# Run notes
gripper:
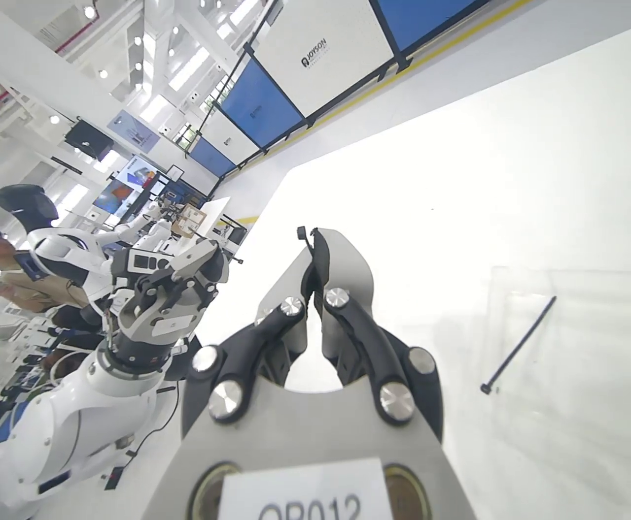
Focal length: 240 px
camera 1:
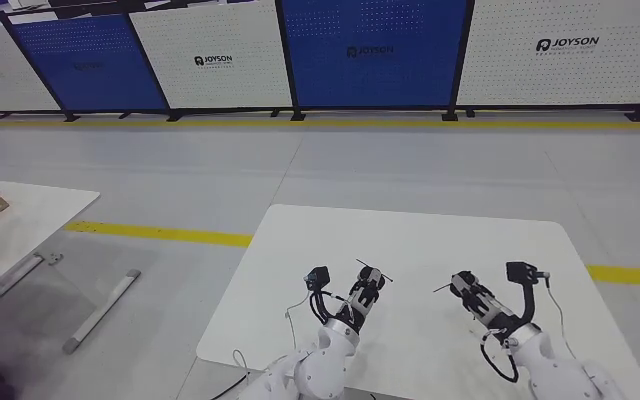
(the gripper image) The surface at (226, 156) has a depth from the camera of 13.2 ft.
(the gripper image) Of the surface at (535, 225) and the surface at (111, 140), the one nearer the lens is the surface at (535, 225).
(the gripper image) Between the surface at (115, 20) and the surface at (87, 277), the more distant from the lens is the surface at (115, 20).
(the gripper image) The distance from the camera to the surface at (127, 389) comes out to 0.7 ft.
